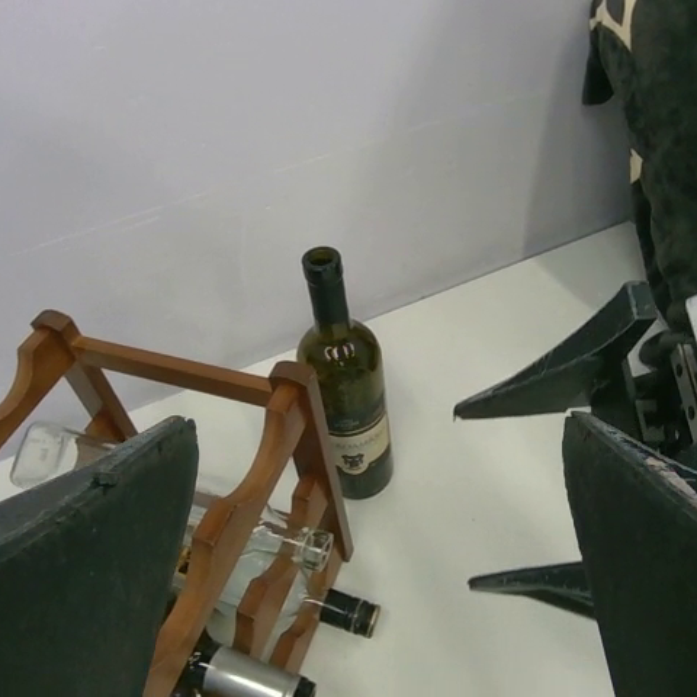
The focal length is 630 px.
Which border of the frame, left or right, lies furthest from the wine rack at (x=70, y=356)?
right
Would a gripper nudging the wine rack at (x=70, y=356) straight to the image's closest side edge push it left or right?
left
